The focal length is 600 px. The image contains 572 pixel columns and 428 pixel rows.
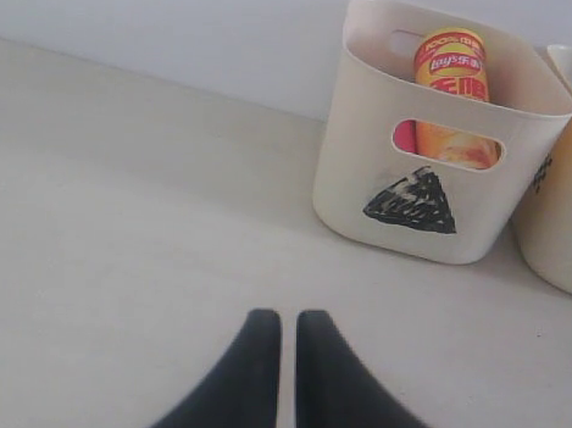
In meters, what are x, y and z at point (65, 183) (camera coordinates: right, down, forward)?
(-0.173, -0.024, 0.475)

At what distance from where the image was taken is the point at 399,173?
43.4 centimetres

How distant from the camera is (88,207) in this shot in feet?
1.491

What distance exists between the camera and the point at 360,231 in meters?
0.475

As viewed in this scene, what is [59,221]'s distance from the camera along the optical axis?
0.435 m

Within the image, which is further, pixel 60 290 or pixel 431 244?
pixel 431 244

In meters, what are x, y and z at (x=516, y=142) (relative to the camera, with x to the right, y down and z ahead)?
(0.158, -0.049, 0.411)

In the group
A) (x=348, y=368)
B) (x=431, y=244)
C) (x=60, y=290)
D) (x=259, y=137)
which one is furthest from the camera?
(x=259, y=137)

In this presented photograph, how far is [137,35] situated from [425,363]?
18.15 inches

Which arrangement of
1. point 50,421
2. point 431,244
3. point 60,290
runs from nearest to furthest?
point 50,421 → point 60,290 → point 431,244

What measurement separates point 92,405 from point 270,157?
31.7 cm

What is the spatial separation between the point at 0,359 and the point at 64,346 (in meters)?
0.032

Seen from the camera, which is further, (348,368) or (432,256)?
(432,256)

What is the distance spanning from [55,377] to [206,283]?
117mm

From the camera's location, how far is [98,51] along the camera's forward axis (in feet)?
2.182

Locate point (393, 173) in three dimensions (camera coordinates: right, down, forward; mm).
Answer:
(78, -29, 435)

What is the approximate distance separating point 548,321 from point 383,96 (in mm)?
216

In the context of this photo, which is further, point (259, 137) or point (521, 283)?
point (259, 137)

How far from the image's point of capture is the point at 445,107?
0.389 m

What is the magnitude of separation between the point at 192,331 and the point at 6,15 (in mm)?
466

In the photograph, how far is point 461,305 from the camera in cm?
45.0

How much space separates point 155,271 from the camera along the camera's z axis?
0.411m

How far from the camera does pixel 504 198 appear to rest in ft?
1.469
